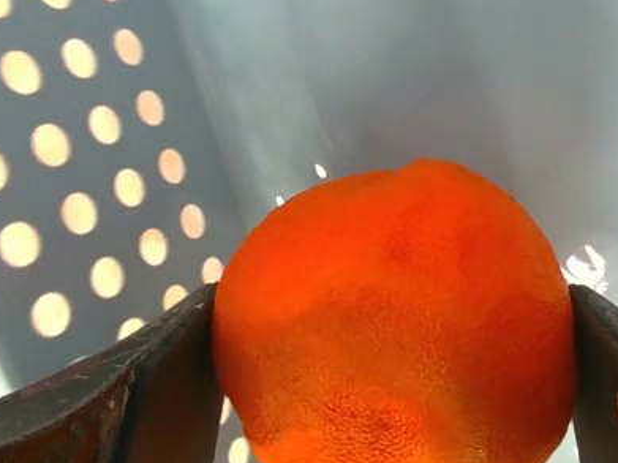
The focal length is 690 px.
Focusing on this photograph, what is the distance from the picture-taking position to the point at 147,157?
0.168m

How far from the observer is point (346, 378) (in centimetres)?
11.2

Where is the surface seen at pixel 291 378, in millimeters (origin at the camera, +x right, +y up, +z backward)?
(-2, -24, -116)

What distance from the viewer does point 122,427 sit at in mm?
94

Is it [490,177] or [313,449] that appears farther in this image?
[490,177]

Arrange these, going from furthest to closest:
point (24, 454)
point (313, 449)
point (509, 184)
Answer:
point (509, 184)
point (313, 449)
point (24, 454)

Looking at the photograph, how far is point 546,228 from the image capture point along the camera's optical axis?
0.165m

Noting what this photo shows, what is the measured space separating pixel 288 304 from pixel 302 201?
0.90 inches

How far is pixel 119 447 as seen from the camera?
0.307 ft

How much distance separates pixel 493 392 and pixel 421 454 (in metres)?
0.015

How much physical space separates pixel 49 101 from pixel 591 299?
0.377ft

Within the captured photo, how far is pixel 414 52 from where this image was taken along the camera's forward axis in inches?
6.35

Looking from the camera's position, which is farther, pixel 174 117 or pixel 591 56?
pixel 174 117

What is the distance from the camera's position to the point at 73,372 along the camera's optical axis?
10.3cm

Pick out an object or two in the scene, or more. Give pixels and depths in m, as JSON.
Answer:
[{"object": "light-blue basket", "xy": [413, 13], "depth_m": 0.158}]

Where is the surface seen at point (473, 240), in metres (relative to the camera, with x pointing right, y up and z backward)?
(0.028, -0.002, -0.113)

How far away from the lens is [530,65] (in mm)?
151

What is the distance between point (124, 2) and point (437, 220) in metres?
0.097
